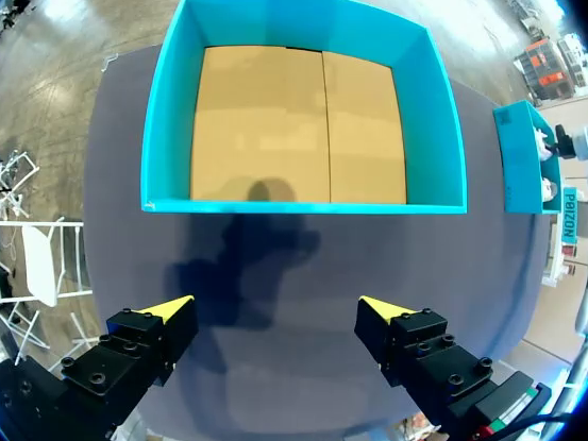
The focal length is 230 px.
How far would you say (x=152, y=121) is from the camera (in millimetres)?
171

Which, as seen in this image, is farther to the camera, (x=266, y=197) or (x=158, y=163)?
(x=266, y=197)

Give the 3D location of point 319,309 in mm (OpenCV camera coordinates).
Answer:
(44, 149, 354)

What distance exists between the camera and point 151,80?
11.19 inches

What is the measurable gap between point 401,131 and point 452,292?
0.371 meters

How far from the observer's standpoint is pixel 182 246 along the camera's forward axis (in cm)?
31.5

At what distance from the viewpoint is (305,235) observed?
1.122 ft

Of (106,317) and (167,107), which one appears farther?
(106,317)

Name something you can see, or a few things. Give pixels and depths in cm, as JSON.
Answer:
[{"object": "tabletop", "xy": [291, 264], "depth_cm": 34.2}, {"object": "empty box", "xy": [300, 208], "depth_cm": 19.6}]

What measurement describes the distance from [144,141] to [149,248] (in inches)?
7.97

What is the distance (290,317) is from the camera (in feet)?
1.141

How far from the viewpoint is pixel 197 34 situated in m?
0.237

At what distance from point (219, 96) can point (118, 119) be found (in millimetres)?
197

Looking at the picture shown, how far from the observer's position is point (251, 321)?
339mm

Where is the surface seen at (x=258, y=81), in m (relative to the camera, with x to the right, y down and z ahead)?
(-0.053, -0.226, 0.311)

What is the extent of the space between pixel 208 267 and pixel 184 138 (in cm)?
19.4

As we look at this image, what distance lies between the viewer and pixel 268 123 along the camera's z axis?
0.320m

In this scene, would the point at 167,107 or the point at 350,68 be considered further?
the point at 350,68
